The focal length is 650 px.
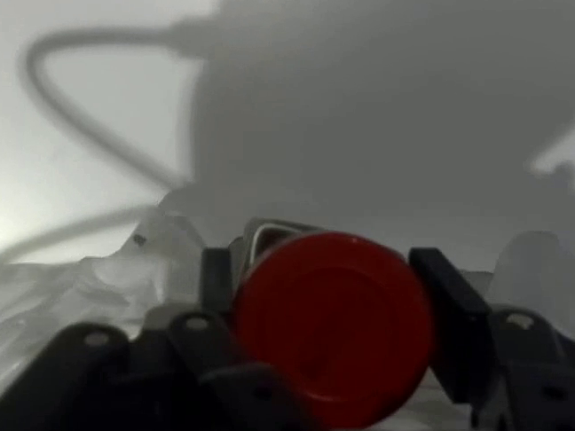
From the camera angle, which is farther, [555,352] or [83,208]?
[83,208]

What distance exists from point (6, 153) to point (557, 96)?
0.225m

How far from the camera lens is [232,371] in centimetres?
10.2

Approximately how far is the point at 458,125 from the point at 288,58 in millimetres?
75

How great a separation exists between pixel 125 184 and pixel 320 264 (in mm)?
129

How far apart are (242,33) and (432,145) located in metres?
0.090

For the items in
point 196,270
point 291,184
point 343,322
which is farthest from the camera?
point 291,184

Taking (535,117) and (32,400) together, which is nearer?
(32,400)

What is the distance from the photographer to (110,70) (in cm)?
24.6

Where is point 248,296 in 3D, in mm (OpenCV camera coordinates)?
(-9, 17, 141)

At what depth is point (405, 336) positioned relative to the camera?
14.5cm

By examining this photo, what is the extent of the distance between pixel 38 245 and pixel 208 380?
16.9 centimetres

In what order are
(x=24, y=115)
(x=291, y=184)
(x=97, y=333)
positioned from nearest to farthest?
1. (x=97, y=333)
2. (x=24, y=115)
3. (x=291, y=184)

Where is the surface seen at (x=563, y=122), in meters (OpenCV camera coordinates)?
(0.113, -0.039, 0.286)

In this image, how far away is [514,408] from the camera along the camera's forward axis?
0.098m

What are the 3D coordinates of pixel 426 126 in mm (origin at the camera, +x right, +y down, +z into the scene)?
(55, -36, 274)

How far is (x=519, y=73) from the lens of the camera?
11.02 inches

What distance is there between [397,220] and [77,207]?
0.425 ft

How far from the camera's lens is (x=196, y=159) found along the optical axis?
10.06 inches

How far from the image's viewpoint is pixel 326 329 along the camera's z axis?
0.466 ft

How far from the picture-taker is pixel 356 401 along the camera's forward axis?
0.141 metres

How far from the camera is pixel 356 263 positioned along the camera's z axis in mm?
146

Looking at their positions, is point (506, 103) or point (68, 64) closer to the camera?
point (68, 64)
